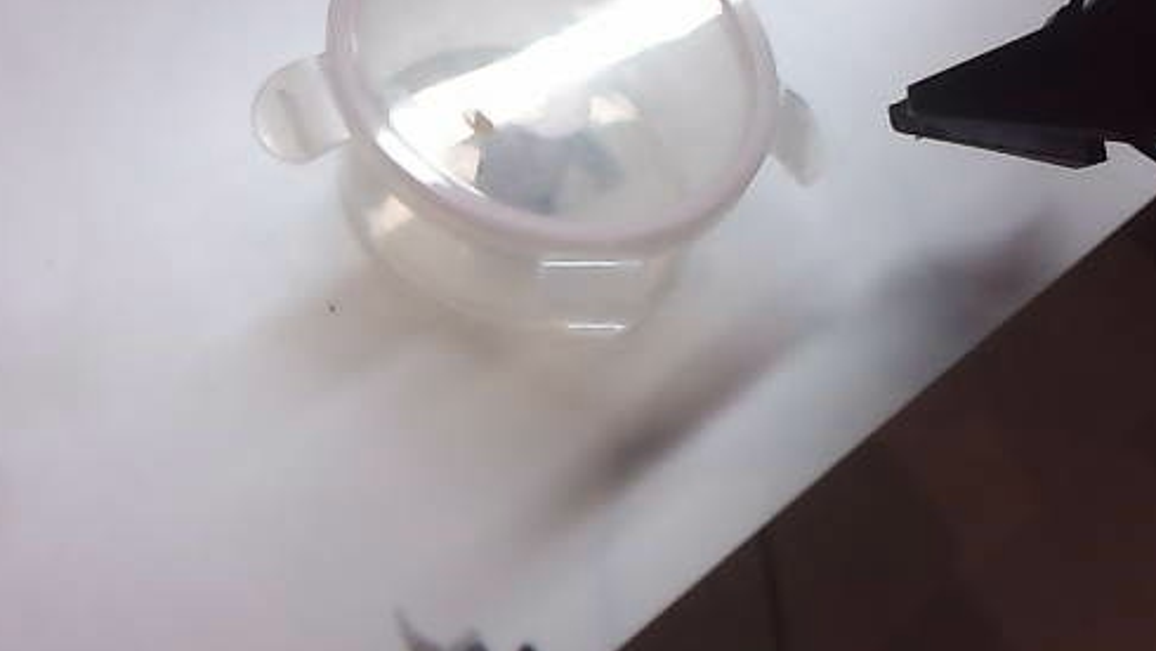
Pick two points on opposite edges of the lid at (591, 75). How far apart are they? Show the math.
Physical span ≈ 15.2 cm
Edges: (330, 10), (772, 121)
Apparent span = √((772 − 330)² + (121 − 10)²) = 456 px
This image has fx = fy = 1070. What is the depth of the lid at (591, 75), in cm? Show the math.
Distance = focal length × physical span / apparent span = 1070 × 15.2 / 456 = 35.7 cm
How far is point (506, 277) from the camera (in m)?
0.410
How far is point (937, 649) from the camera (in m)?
1.190
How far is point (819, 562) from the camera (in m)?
1.206
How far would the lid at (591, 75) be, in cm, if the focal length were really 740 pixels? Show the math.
Distance = focal length × physical span / apparent span = 740 × 15.2 / 456 = 24.7 cm
